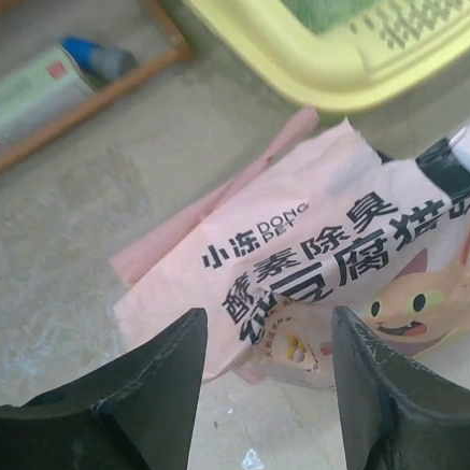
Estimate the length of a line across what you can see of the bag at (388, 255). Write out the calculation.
Actual span ≈ 15.4 cm
Edge pixels: (332, 128), (429, 347)
Apparent span = √((429 - 332)² + (347 - 128)²) = 240 px
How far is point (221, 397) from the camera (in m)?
0.34
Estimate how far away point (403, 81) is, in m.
0.30
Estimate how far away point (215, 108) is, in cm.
39.7
